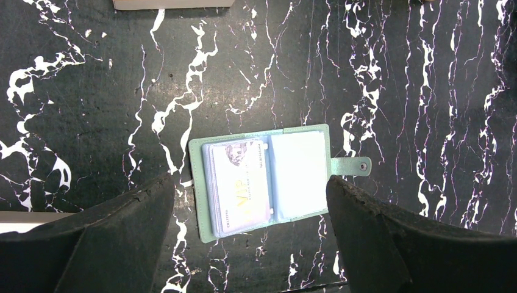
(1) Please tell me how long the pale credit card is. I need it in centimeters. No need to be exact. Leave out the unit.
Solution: 9
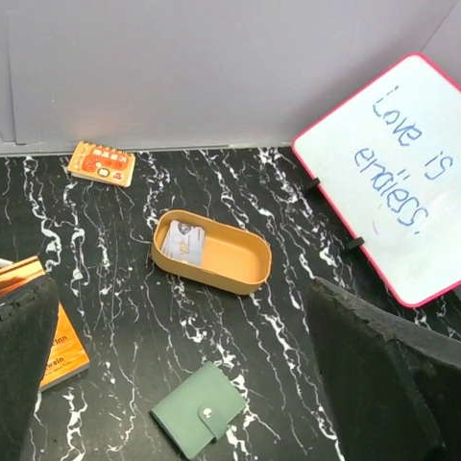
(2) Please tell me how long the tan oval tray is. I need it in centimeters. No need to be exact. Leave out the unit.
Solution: 19
